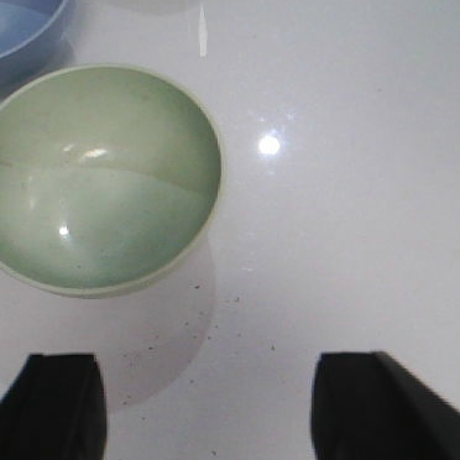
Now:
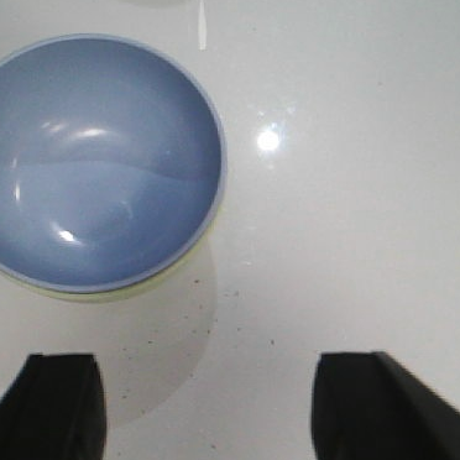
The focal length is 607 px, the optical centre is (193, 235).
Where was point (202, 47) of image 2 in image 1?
[202, 54]
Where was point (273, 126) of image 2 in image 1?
[274, 132]
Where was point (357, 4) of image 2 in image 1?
[357, 11]
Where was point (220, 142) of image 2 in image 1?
[221, 148]
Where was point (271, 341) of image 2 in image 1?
[271, 346]
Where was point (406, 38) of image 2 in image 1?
[405, 46]
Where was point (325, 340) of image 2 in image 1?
[326, 340]
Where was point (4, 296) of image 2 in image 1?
[6, 300]
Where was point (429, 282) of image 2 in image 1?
[429, 287]
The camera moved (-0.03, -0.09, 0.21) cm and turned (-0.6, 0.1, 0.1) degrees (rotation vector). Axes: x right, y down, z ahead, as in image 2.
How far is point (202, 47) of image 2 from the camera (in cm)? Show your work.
Match in image 1: (202, 54)
Lens distortion: small
Without the rotation = (202, 54) rotated by (0.6, -0.1, -0.1) degrees = (201, 47)
Disparity in x = 201 - 202 = -1 px, too small to triangulate
Depth: about 40.8 cm
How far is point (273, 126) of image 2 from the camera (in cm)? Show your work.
Match in image 1: (274, 132)
Lens distortion: small
Without the rotation = (274, 132) rotated by (0.6, -0.1, -0.1) degrees = (273, 125)
Disparity in y = 125 - 126 = -1 px, too small to triangulate
Depth: about 38.1 cm
